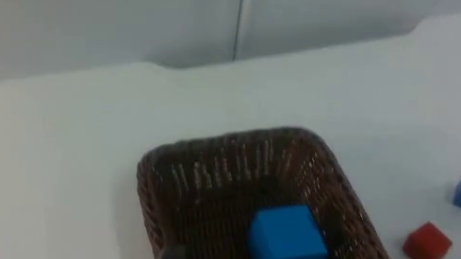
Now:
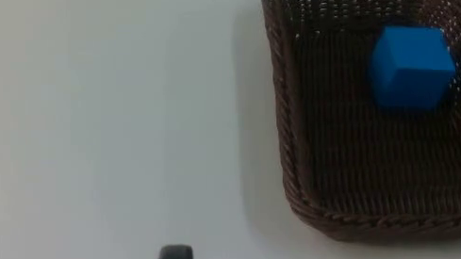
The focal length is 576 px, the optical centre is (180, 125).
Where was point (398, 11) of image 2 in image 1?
[266, 173]
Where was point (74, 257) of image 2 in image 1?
out of view
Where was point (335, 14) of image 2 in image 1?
[209, 184]
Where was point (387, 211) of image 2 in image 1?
out of view
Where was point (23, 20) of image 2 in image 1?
out of view
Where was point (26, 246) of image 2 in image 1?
out of view
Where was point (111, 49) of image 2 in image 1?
out of view
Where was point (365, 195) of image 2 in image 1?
out of view
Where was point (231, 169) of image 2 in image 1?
out of view
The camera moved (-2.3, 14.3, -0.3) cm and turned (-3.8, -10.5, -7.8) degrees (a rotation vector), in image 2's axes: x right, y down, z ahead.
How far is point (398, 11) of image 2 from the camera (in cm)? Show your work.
Same point in image 1: (266, 173)
Lens distortion: small
With the camera's turn undone = (266, 173) rotated by (3.8, 10.5, 7.8) degrees = (372, 155)
Shift in y = 155 - 11 = 144 px
Pixels from centre = 155 - 125 = 30 px
Depth = (focal length * move down - pixels from centre * move ahead) / shift = (576 * 14.3 - 30 * (-0.3)) / 144 = (8236.8 - (-9)) / 144 = 8245.8 / 144 = 57.3 cm
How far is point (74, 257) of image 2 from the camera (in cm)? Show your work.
Same point in image 1: out of view, so can't triangulate
Estimated depth ~ 43.7 cm
